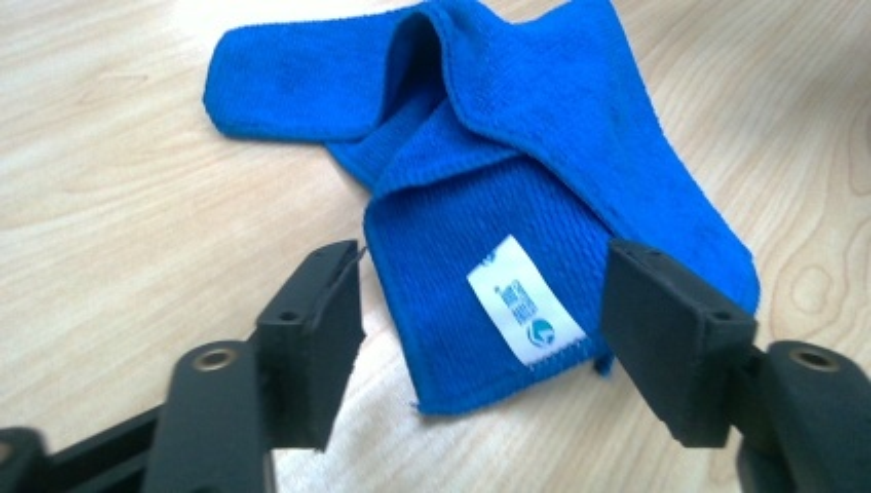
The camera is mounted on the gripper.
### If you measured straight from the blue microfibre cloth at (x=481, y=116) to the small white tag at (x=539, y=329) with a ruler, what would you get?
~67 millimeters

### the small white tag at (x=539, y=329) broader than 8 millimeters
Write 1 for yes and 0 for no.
1

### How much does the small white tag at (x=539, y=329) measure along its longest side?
~34 millimeters

